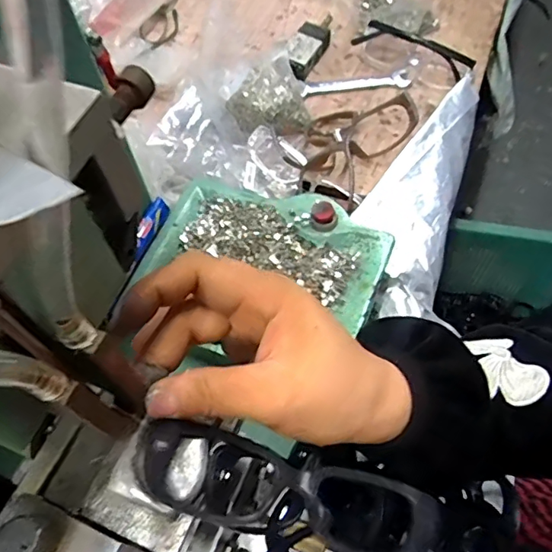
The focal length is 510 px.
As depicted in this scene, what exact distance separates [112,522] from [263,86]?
53.8cm

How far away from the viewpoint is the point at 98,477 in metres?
0.243

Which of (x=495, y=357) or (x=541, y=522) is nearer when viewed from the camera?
(x=495, y=357)

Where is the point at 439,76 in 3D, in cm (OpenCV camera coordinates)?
(25.7, -31.2, 83.1)

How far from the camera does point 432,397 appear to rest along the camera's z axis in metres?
0.248

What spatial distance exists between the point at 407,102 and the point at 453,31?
0.529 meters

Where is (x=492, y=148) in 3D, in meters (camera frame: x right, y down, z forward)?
(1.085, -0.632, 2.621)

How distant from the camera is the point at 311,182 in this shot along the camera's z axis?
595mm

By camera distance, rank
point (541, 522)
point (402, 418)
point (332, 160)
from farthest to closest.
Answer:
point (332, 160) > point (541, 522) > point (402, 418)

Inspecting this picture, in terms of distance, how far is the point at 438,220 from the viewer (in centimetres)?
55.0

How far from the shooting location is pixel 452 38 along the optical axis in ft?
3.439

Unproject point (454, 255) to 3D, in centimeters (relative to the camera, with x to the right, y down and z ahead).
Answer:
(48.6, -5.4, 140.7)

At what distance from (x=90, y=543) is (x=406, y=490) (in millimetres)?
151

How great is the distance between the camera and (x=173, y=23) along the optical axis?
33.50 inches

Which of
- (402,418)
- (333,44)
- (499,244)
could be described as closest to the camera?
(402,418)

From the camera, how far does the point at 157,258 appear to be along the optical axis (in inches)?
17.83

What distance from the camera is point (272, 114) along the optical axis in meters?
0.623

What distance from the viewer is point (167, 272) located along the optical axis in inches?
8.67

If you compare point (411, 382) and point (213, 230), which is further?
point (213, 230)

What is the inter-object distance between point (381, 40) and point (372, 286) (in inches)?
23.45

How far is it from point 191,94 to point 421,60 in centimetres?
48.2

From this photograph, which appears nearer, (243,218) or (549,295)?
(243,218)

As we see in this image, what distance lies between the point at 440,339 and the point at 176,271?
0.142 metres
